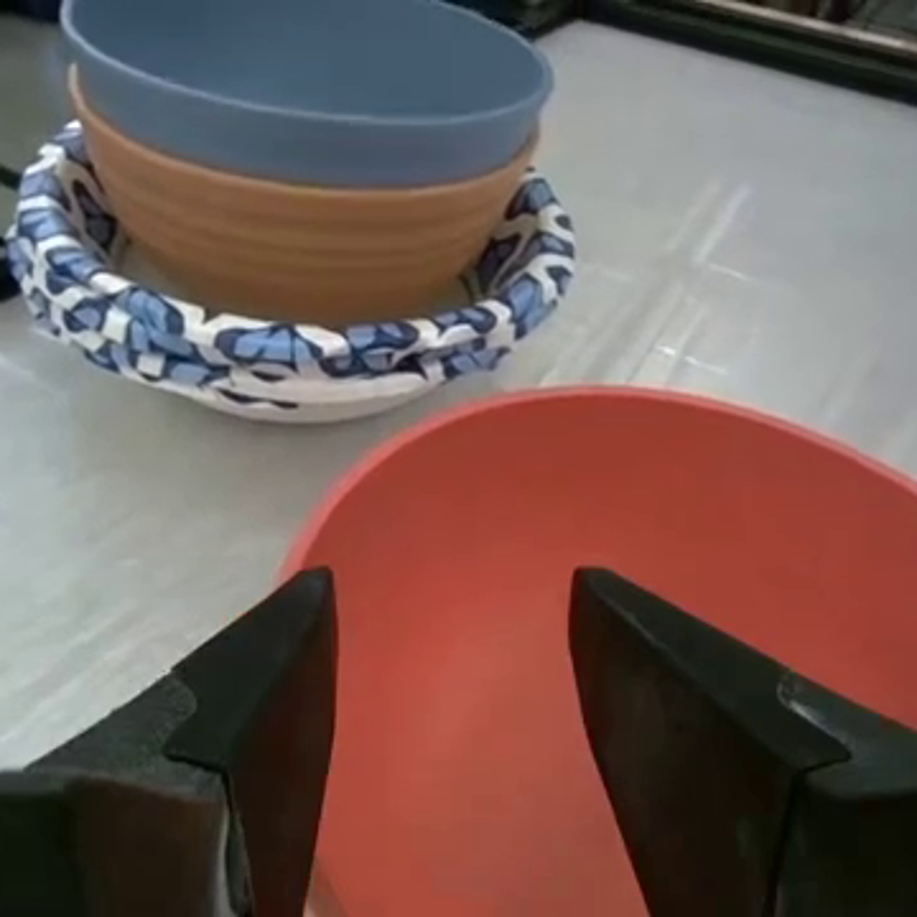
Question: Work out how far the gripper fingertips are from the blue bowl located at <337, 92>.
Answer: 10.6 inches

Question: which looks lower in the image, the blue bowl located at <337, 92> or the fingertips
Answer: the fingertips

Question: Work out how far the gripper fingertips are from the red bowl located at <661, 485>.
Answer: 4.7 inches

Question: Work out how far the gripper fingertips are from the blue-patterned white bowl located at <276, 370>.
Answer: 5.2 inches

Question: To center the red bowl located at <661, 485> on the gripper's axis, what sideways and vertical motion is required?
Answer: 2.4 inches right, then 0.9 inches down

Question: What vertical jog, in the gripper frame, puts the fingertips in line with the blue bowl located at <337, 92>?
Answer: 3.2 inches up

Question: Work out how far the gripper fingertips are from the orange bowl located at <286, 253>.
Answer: 6.0 inches

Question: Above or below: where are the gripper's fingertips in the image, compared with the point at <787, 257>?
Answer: below

